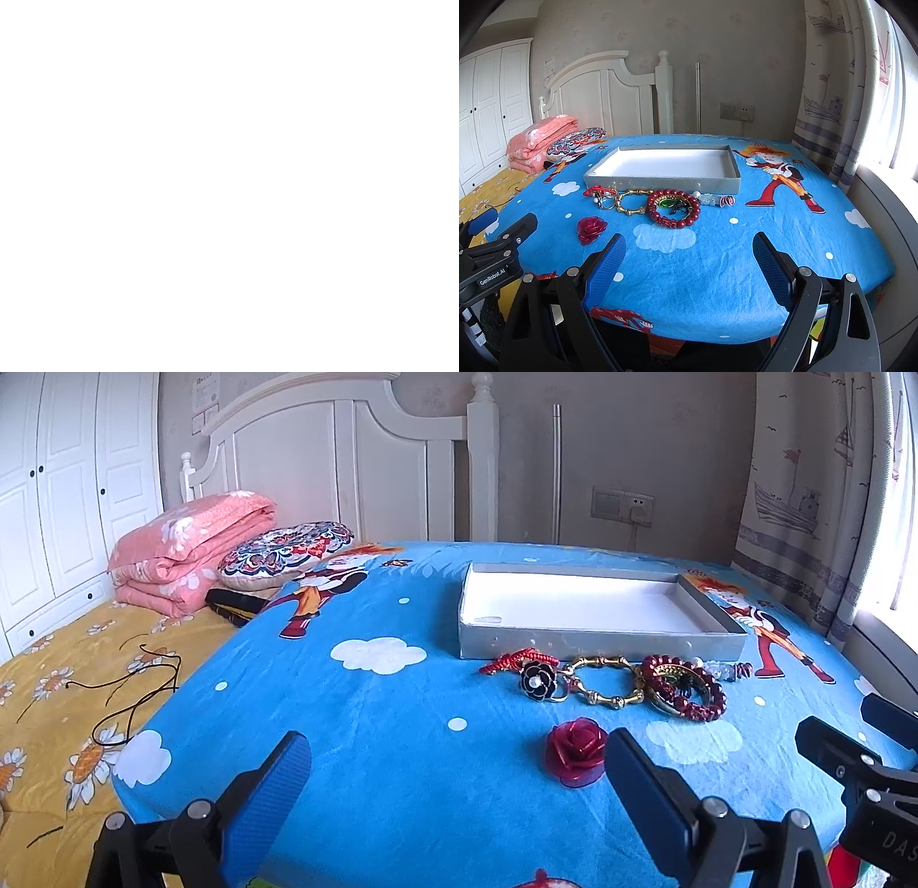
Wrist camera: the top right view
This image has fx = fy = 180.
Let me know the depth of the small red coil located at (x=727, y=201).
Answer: approx. 25.7 cm
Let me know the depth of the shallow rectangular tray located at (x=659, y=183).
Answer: approx. 29.3 cm
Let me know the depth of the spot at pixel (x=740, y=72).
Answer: approx. 72.2 cm
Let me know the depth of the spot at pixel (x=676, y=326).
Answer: approx. 12.8 cm
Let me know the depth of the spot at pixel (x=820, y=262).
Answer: approx. 16.2 cm
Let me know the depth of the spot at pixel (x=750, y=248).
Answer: approx. 19.7 cm
